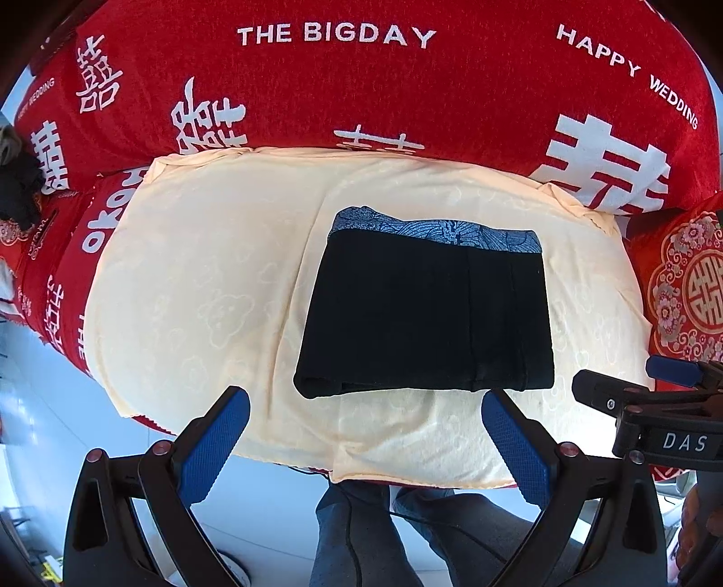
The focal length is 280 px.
black pants visible? Yes or no?
Answer: Yes.
Does the photo show a blue patterned waistband? Yes or no?
Answer: Yes.
From the surface at column 318, row 457, how far is the surface at column 495, row 175?
Answer: 51.9 cm.
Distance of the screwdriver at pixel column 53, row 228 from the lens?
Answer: This image doesn't seem to have a screwdriver in it.
Next, the distance between the surface at column 288, row 201 and the surface at column 285, row 357.
Answer: 25.3 cm.
Give a pixel on a cream towel, and its distance along the optical axis in cm.
Answer: column 204, row 294, 36.4 cm
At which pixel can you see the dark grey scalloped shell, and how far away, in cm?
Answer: I can't tell, because I don't see any dark grey scalloped shell.
